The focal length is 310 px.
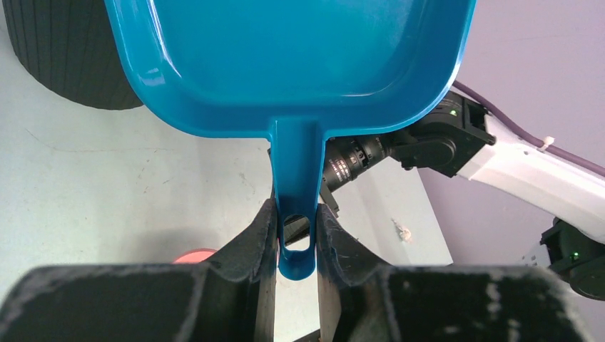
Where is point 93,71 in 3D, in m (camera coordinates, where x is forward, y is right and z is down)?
(0.342, -0.238, -0.114)

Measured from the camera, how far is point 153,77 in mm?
109

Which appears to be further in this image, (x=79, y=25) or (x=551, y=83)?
(x=551, y=83)

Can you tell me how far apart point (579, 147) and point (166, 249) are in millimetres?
863

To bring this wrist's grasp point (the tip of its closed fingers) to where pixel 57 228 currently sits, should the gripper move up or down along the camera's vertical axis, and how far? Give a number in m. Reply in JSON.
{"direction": "down", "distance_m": 0.043}

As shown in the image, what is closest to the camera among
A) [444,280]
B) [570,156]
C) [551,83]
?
[444,280]

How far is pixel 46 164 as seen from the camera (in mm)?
346

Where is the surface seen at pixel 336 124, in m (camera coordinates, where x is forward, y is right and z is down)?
(0.117, 0.012, -0.018)

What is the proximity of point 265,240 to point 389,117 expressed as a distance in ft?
0.22

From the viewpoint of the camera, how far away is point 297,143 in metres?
0.12

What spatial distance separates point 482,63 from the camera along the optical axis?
2.705ft

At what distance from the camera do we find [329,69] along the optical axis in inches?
4.82

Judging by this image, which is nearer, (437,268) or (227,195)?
(437,268)

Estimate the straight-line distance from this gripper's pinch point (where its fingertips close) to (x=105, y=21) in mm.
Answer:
275

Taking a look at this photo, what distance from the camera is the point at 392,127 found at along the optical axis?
11.5 cm

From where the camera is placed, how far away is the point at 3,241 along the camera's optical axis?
0.30m

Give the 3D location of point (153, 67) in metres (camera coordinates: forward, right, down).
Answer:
(0.109, -0.054, -0.038)

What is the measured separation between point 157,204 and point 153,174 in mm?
43

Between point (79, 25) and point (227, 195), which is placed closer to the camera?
point (79, 25)

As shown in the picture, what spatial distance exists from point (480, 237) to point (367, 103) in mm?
874

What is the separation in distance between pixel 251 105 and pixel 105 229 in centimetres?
33.0

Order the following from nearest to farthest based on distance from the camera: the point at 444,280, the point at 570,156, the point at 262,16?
1. the point at 444,280
2. the point at 262,16
3. the point at 570,156

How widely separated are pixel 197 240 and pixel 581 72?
0.87 m

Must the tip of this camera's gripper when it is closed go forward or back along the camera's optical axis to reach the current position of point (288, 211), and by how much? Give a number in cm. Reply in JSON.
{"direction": "back", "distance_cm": 1.9}

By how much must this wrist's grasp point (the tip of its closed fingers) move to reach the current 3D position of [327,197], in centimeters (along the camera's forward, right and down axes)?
(18.3, 2.7, 0.9)

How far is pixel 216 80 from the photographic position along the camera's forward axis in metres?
0.12

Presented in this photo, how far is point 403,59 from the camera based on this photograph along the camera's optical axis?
12.3cm
